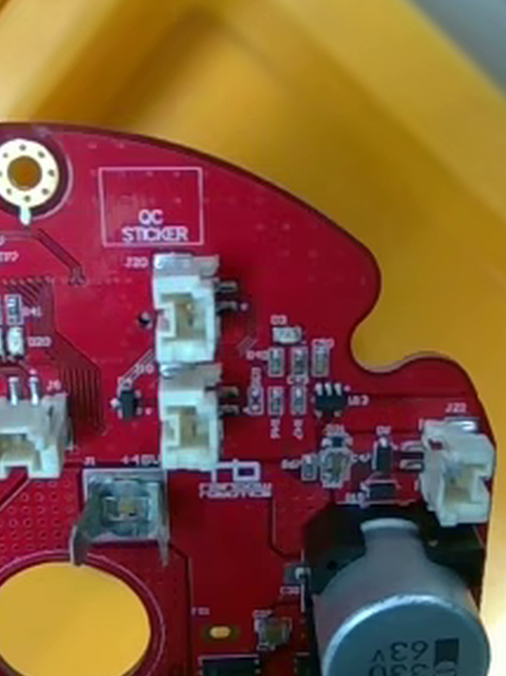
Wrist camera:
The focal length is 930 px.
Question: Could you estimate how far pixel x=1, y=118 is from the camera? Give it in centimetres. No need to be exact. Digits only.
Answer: 17

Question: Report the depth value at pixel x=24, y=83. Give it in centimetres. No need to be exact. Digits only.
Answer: 17

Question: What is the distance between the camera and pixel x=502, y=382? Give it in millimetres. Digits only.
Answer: 254

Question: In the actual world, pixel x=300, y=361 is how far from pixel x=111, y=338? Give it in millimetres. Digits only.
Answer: 21

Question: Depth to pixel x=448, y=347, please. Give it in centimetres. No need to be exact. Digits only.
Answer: 25

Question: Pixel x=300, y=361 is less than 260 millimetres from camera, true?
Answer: Yep

